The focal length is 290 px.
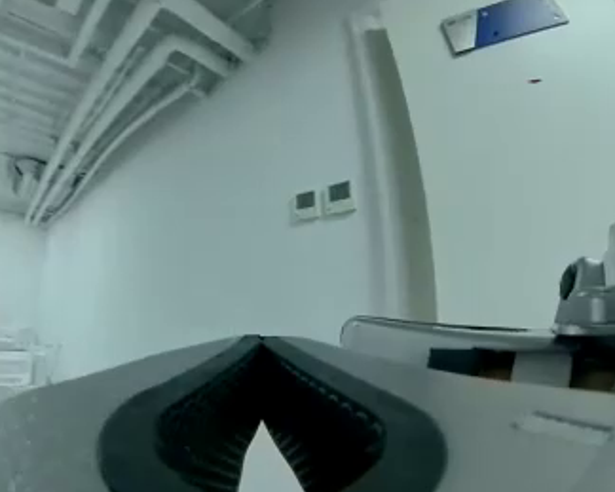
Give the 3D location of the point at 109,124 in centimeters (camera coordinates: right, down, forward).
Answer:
(-118.3, -71.1, 135.0)

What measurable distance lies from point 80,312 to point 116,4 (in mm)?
2332

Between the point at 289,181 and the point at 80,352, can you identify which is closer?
the point at 289,181

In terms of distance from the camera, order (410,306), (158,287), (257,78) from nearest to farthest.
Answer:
(410,306), (257,78), (158,287)

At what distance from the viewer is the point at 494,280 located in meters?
0.49

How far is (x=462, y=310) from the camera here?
0.51 metres

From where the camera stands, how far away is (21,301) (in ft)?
8.99

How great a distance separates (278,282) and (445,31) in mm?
783

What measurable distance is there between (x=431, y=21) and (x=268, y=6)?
848mm

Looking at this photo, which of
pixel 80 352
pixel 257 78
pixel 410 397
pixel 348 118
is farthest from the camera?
pixel 80 352

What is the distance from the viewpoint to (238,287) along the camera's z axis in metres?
0.92

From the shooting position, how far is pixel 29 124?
1.58 meters

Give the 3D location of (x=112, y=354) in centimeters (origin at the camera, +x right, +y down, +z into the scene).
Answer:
(-113.6, 70.1, 146.2)

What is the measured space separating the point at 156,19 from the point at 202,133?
0.54m

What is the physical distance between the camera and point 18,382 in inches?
68.38

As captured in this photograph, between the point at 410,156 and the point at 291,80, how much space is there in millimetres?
531

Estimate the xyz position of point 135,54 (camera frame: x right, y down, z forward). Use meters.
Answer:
(-0.749, -0.848, 0.942)

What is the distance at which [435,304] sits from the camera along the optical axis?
1.912 feet

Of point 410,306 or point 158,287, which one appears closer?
point 410,306

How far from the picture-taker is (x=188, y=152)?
1.22 meters

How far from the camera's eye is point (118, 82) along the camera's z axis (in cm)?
107.8

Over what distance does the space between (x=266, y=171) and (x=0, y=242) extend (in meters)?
4.33

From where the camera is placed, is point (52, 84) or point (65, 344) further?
point (65, 344)
